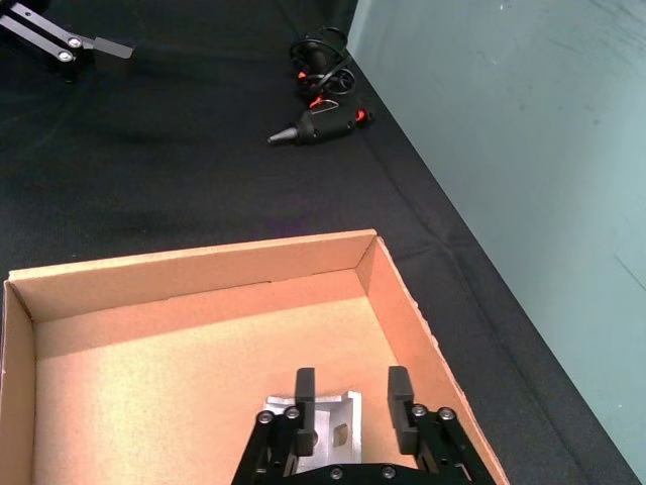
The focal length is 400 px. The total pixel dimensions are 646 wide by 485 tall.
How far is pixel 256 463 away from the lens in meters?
0.115

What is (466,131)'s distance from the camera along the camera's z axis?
694mm

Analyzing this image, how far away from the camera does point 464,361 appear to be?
276 mm

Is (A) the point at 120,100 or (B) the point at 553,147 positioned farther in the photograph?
(B) the point at 553,147

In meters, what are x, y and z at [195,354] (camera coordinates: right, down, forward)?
(-0.071, 0.062, 0.222)

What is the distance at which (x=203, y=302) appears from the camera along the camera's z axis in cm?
24.2

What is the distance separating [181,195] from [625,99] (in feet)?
1.703

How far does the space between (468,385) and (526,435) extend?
4.6 centimetres

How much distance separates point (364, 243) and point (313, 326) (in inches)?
2.57

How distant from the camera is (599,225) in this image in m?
0.514

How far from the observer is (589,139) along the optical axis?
51.3 centimetres

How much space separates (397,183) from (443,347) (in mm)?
159

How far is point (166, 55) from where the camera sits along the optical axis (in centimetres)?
38.0

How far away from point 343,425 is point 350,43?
3.189 ft

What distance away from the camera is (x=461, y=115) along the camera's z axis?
2.302ft

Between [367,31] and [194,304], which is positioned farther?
[367,31]

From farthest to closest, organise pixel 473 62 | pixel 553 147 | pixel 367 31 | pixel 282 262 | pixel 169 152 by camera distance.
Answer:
pixel 367 31
pixel 473 62
pixel 553 147
pixel 169 152
pixel 282 262

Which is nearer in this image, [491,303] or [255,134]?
[491,303]

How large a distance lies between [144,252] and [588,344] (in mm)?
577

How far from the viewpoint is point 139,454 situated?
18.8 centimetres

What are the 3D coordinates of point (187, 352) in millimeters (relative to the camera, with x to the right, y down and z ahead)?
(-75, 61, 222)

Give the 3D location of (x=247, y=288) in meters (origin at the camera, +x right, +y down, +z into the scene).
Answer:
(-0.048, 0.029, 0.256)

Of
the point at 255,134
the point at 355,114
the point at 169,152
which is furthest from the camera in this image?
the point at 355,114
